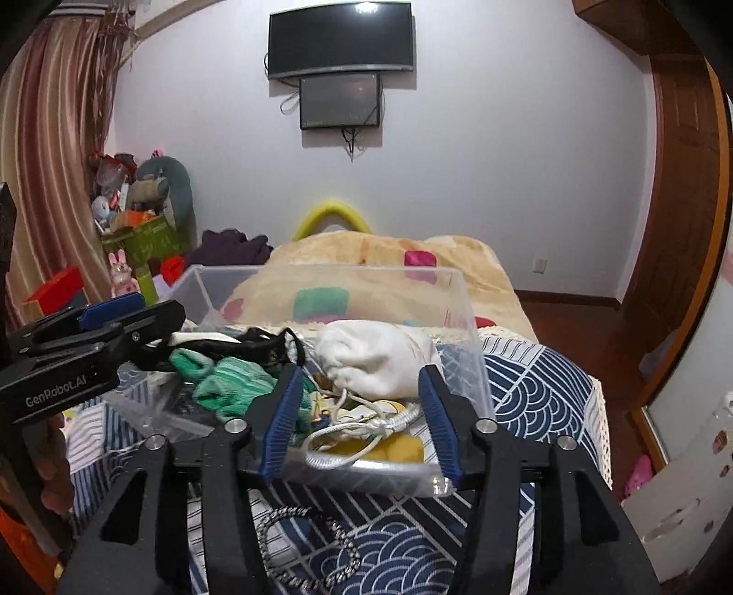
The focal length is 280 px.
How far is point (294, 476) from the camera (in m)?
0.148
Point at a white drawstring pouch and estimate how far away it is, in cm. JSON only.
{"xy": [375, 360], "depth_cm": 17.3}
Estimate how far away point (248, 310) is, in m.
0.272
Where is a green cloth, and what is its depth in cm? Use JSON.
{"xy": [227, 387], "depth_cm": 12.6}
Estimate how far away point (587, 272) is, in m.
1.477
